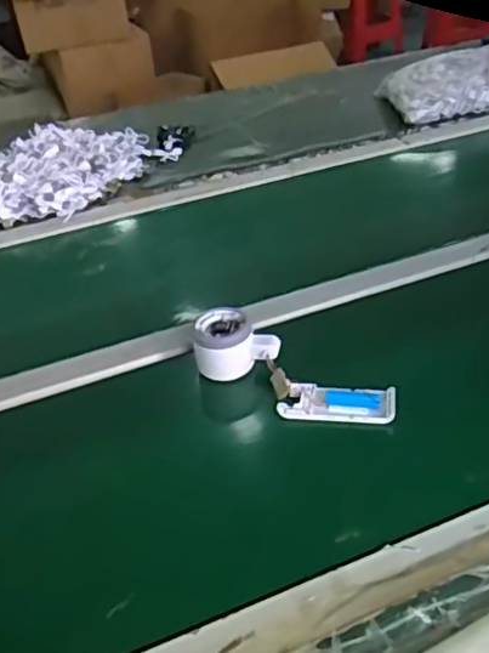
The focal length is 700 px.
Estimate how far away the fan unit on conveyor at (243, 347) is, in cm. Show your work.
Edge pixels: (194, 322), (392, 421)
Real size ≈ 20.8 cm
Apparent size = √((392 − 194)² + (421 − 322)²) = 221 px
Depth = focal length × real size / apparent size = 700 × 20.8 / 221 = 65.9 cm
